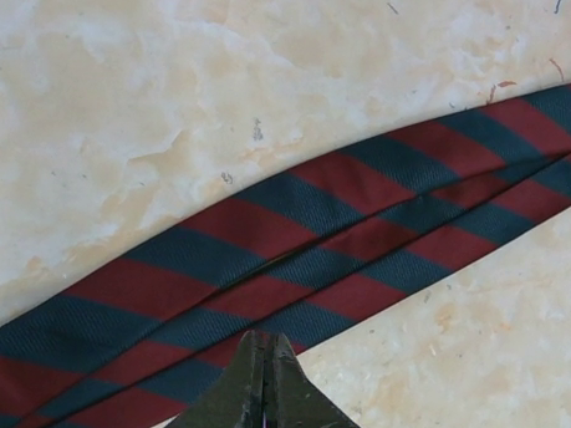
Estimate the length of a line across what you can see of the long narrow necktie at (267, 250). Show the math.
Actual size ≈ 7.7 cm
Edges: (238, 193), (314, 344)
Size in pixels = √((314 − 238)² + (344 − 193)²) = 169 px
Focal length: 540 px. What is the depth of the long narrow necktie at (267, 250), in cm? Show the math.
Distance = focal length × actual size / size in pixels = 540 × 7.7 / 169 = 24.6 cm
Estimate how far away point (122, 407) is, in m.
0.22
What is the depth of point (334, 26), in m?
0.25
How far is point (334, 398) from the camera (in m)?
0.26
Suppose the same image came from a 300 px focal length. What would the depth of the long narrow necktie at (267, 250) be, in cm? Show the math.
Distance = focal length × actual size / size in pixels = 300 × 7.7 / 169 = 13.7 cm
